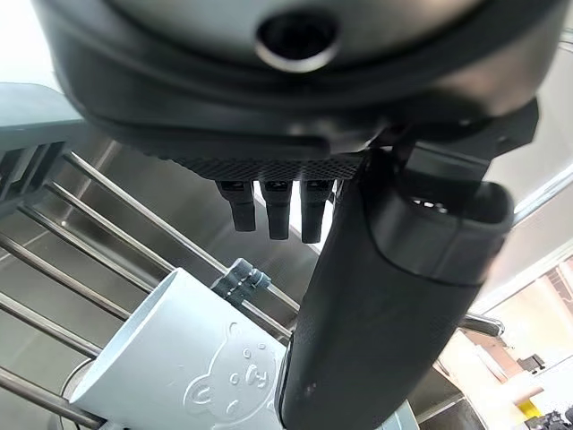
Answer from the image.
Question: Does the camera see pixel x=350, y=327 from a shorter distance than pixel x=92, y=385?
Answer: Yes.

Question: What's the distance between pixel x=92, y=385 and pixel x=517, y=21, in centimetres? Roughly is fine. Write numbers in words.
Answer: Nineteen centimetres.

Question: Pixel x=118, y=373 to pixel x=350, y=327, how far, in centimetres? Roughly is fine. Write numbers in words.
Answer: Twelve centimetres.

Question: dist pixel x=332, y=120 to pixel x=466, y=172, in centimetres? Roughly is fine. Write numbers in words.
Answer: Three centimetres.

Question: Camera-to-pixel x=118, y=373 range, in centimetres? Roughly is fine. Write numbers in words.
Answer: Thirteen centimetres.

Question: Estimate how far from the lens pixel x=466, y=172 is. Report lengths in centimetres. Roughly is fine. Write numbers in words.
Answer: Five centimetres.

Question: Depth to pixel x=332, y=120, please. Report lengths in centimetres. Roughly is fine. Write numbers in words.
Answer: Five centimetres.

